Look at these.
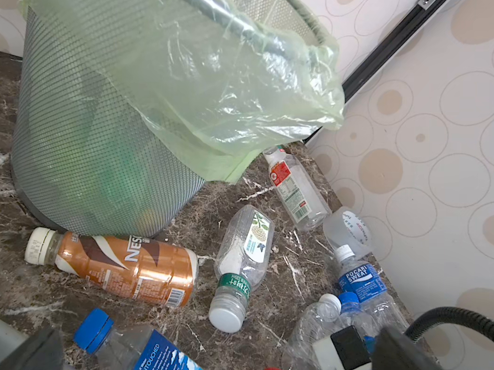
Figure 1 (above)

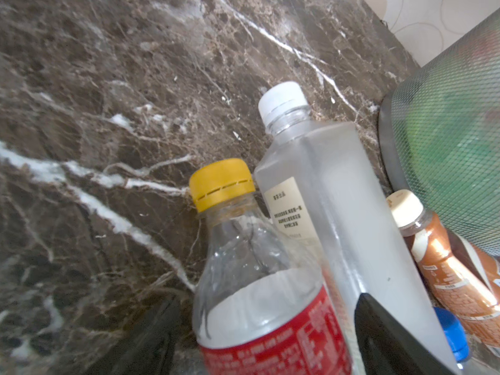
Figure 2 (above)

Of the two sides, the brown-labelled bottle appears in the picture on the right.
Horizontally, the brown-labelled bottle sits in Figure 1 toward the left.
